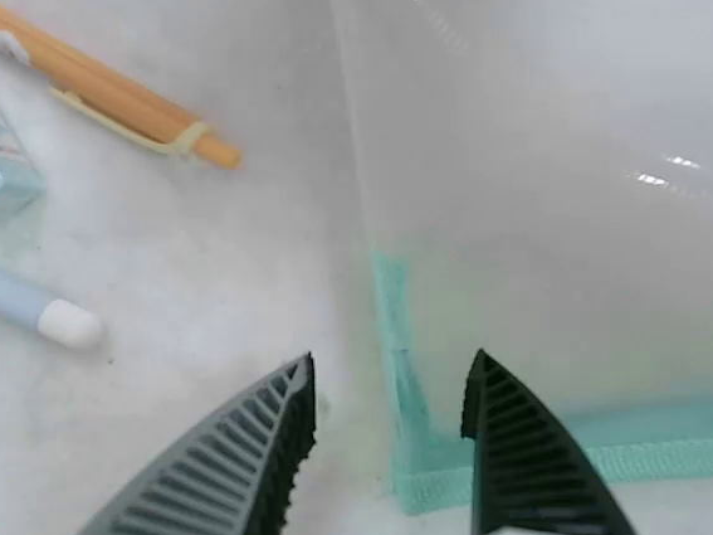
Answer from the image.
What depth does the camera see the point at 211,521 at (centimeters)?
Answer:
roughly 8.4 centimeters
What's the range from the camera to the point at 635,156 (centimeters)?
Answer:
roughly 14.8 centimeters
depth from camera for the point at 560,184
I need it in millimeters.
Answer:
roughly 153 millimeters
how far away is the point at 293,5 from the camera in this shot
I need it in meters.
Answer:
roughly 0.155 meters
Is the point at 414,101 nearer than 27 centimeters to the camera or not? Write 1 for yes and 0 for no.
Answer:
1
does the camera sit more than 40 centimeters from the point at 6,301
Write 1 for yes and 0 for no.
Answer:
0
